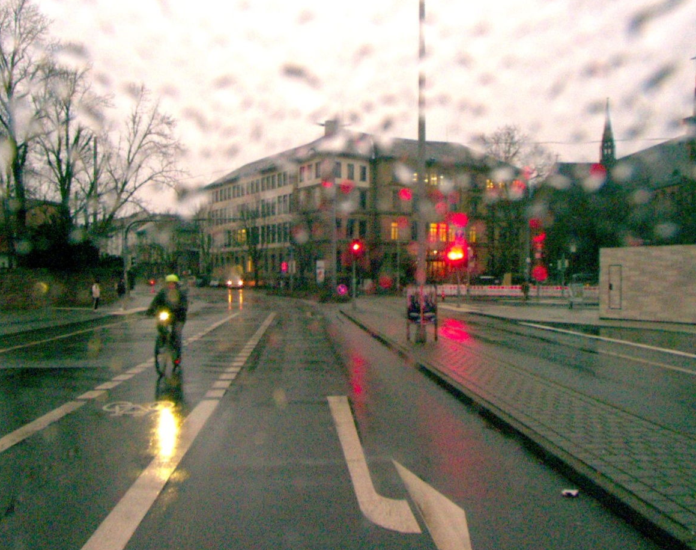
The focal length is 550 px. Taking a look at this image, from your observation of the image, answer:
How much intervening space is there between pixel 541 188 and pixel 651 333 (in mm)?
47560

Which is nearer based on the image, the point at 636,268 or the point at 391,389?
the point at 391,389

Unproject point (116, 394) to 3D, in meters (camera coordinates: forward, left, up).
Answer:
(7.99, 3.56, -1.82)

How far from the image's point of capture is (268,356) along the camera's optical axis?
12.2 metres

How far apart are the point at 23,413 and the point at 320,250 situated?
2836 inches

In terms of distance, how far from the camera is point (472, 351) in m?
12.5

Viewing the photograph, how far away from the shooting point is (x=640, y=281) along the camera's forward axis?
21347mm

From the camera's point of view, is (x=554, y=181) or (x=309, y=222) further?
(x=309, y=222)

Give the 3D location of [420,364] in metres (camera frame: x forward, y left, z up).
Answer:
(9.95, -1.23, -1.61)

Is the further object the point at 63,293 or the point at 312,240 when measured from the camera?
the point at 312,240

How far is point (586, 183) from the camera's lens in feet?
241

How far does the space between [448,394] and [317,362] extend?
4.18 metres

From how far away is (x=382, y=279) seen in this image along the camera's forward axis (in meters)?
73.5

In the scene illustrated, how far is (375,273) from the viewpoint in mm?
74723

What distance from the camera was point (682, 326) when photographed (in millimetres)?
20238

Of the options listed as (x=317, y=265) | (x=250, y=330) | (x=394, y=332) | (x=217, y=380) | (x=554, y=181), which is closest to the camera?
(x=217, y=380)

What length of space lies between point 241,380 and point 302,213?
64169 mm

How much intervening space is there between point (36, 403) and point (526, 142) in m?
69.5

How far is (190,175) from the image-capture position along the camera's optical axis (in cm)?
3577

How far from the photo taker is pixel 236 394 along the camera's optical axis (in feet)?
26.5

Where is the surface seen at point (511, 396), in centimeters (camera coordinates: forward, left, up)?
(730, -208, -157)

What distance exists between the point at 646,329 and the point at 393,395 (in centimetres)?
1679

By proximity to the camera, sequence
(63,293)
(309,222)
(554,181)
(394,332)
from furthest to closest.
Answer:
(309,222) > (554,181) > (63,293) > (394,332)
